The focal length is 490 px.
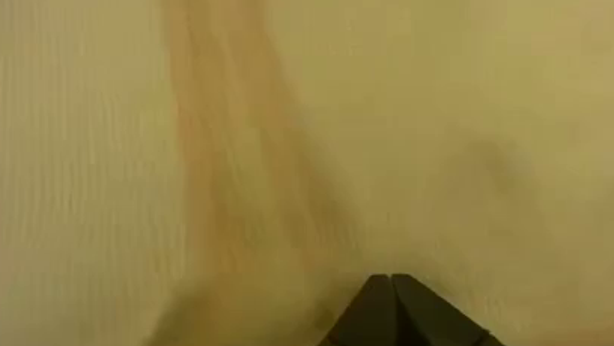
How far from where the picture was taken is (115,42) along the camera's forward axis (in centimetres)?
12.2

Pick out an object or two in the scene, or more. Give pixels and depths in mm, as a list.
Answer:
- yellow towel [489, 131]: 116 mm

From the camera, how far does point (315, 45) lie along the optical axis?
4.80 inches

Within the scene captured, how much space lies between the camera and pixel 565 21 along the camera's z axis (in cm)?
12.0

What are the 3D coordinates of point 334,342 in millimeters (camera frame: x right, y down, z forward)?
(4, 25, 70)

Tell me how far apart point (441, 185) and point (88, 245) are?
82mm

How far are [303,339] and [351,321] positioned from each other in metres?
0.04

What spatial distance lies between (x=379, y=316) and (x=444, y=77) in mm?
66

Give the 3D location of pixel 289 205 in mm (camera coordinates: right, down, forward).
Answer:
(-4, 8, 116)

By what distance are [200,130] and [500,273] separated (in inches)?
3.04

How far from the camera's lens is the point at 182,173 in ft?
0.38

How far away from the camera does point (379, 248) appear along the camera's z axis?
0.371 ft

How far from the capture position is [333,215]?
0.12m

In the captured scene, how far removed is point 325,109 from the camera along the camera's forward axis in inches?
4.69

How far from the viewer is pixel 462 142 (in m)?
0.12
